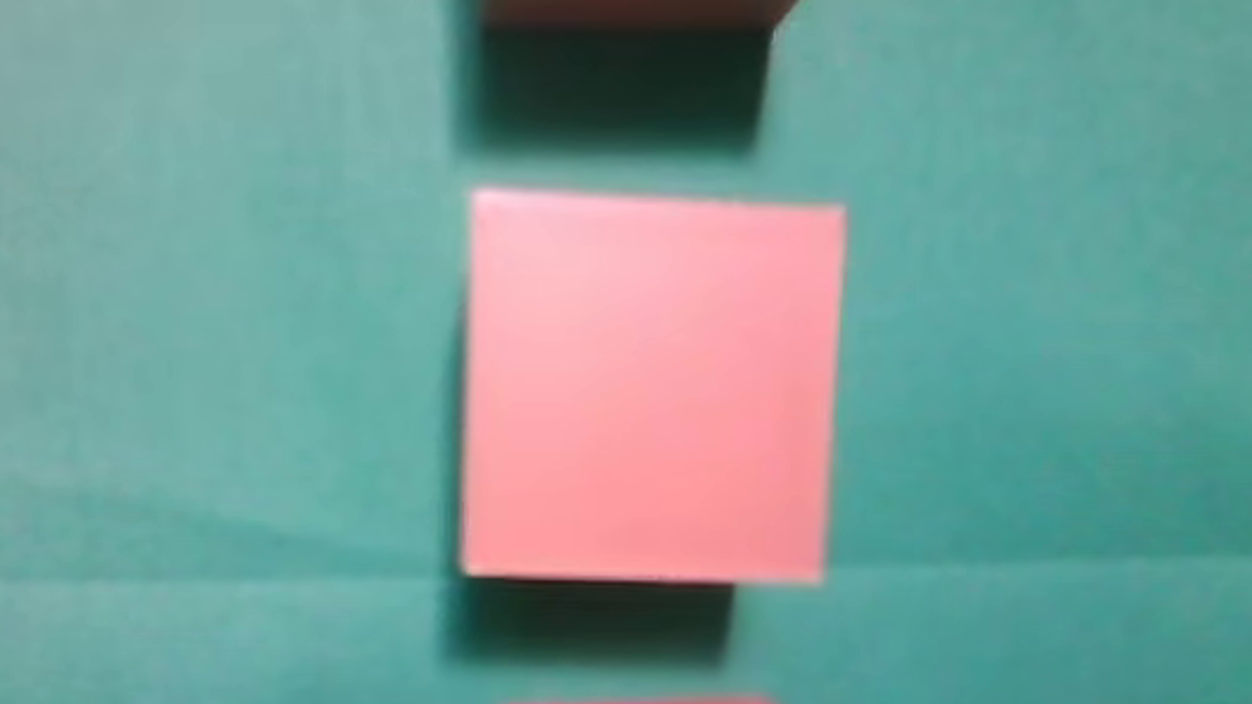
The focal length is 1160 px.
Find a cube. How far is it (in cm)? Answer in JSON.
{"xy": [653, 336], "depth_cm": 9.2}
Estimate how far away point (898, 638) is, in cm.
12.8
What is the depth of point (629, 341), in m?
0.092
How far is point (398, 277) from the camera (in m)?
0.119
